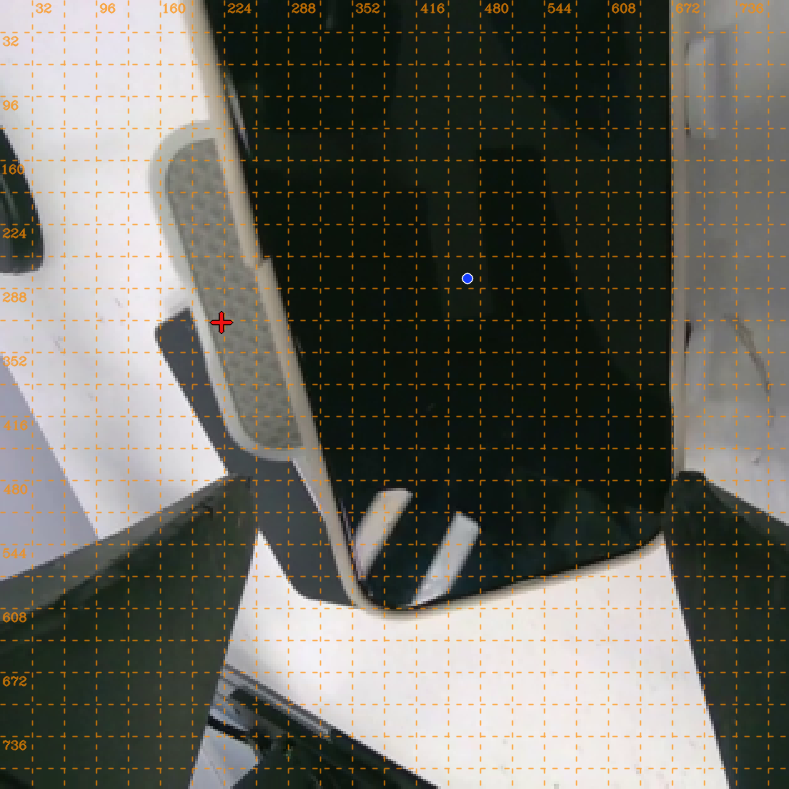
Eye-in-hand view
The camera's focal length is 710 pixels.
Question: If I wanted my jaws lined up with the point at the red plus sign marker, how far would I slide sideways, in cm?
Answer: 4.4 left

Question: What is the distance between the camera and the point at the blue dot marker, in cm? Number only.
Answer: 12.3

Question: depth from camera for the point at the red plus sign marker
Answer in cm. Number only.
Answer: 12.9

